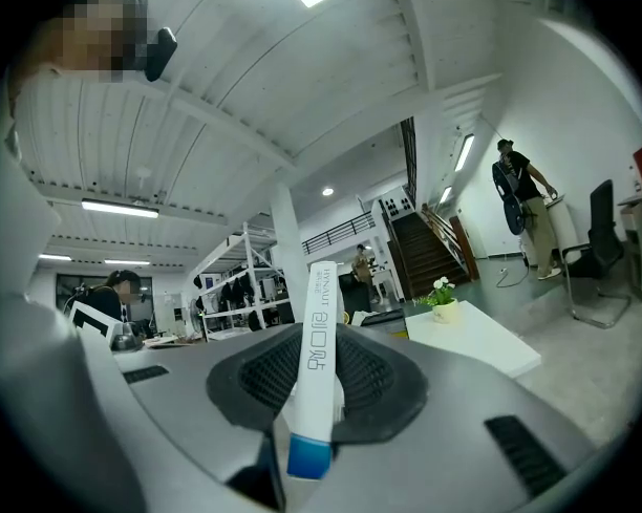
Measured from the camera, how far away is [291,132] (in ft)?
5.386

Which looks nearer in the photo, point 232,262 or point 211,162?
point 211,162

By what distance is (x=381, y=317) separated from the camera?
2.367ft

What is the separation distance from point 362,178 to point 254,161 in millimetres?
6231

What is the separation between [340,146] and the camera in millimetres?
1779

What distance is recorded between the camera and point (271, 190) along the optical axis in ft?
7.477

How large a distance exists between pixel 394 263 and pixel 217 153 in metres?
3.528

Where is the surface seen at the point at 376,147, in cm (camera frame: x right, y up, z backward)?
(227.5, 447.5, -551.2)

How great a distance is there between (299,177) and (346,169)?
17.218 ft

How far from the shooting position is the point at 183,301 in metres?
4.400

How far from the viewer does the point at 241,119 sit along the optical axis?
1.271m

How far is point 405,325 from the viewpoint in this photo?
0.547 m

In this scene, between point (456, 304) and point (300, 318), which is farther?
point (300, 318)

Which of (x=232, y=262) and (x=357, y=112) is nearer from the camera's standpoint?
(x=357, y=112)

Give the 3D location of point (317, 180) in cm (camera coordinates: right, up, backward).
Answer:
(-16.4, 332.8, -654.9)

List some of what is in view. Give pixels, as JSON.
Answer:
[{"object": "box", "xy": [318, 351]}]

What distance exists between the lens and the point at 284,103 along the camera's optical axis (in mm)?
1245

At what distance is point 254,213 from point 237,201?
0.396 metres
